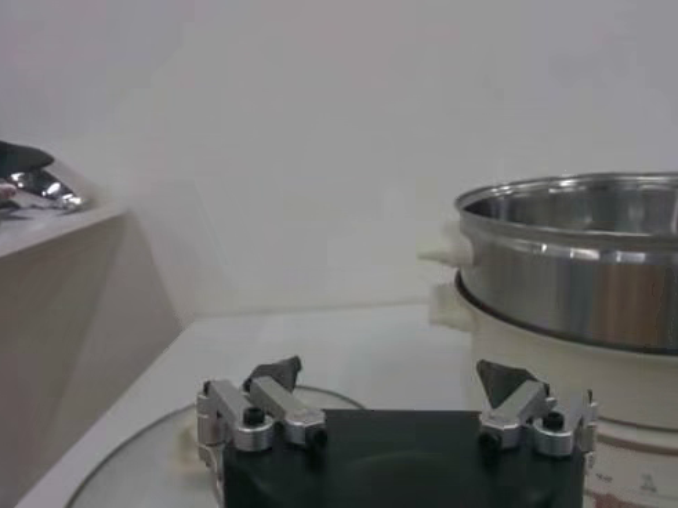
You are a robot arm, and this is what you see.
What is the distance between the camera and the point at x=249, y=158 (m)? Its depth is about 0.716 metres.
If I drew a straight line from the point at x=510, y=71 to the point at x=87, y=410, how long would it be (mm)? About 936 millimetres, straight-line.
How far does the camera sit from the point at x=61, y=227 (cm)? It's roughly 62.0 centimetres from the lens.
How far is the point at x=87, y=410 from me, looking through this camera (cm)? I'd estimate 87.4 centimetres.
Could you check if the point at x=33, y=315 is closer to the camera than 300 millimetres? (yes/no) no
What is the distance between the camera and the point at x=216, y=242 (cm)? It's about 76.0 centimetres away.
